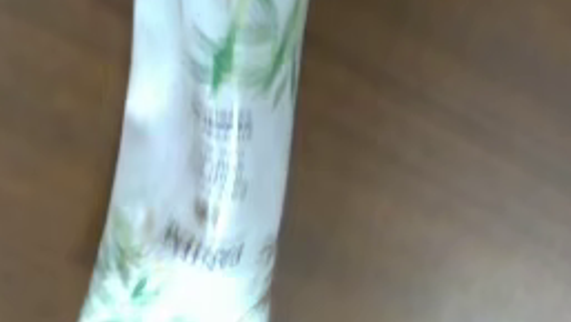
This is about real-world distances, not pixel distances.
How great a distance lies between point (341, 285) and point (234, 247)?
54 mm

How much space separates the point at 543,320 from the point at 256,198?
0.393ft

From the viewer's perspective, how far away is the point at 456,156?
0.803ft

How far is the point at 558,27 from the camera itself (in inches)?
8.82

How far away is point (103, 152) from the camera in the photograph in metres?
0.260

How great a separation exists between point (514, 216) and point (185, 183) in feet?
0.368

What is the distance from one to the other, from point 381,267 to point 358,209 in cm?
2.5

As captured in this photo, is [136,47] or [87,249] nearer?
[136,47]

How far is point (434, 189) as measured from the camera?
0.822 ft

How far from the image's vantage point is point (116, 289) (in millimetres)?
261

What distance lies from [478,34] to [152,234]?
0.126 meters

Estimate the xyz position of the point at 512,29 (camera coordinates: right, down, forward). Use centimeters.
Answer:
(6.8, -4.0, 22.6)

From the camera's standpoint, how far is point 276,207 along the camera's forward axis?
232 millimetres

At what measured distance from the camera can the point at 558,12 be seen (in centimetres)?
22.2

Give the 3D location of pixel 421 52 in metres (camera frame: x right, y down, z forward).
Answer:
(0.042, -0.034, 0.232)

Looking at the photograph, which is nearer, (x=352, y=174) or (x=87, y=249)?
(x=352, y=174)

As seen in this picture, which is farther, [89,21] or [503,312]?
[503,312]

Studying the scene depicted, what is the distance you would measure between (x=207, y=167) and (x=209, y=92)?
0.027 metres

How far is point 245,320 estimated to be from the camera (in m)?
0.260

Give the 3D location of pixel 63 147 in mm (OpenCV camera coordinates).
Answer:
(-82, -5, 261)

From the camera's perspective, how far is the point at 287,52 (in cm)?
19.9
